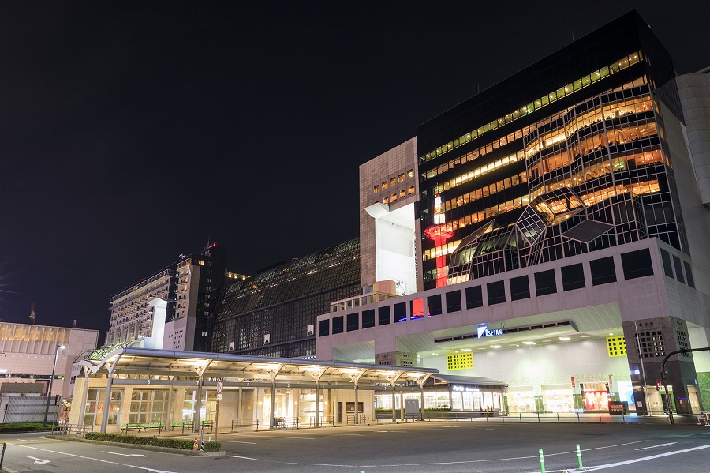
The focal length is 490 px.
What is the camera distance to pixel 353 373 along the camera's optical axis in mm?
48812

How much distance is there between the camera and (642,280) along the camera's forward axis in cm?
5750

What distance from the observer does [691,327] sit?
204 ft

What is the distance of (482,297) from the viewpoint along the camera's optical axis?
75.1 meters

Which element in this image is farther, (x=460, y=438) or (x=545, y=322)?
(x=545, y=322)

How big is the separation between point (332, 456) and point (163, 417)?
2510 centimetres

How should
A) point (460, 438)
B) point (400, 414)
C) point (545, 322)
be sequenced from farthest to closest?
point (545, 322), point (400, 414), point (460, 438)

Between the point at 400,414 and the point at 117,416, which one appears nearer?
the point at 117,416

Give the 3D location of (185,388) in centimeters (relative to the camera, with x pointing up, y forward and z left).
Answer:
(-1310, 4225, 1463)

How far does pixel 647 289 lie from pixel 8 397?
85.4 meters

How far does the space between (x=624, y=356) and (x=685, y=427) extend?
35.3 m

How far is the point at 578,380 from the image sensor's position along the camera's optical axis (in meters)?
72.8

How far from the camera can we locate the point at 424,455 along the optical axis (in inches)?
841

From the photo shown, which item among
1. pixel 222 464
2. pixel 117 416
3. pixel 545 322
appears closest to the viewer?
pixel 222 464

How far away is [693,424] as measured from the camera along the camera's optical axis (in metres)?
39.3

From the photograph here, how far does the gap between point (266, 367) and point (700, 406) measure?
47284mm

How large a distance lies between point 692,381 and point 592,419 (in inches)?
562

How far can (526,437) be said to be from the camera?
97.5 ft

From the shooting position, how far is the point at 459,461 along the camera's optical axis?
18766 millimetres

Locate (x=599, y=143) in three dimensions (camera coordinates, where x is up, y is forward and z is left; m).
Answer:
(13.31, 69.88, -35.03)

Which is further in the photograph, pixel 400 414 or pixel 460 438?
pixel 400 414

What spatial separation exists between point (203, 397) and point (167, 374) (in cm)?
837

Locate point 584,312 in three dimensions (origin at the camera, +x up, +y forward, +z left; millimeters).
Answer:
(-9868, 63656, -29963)
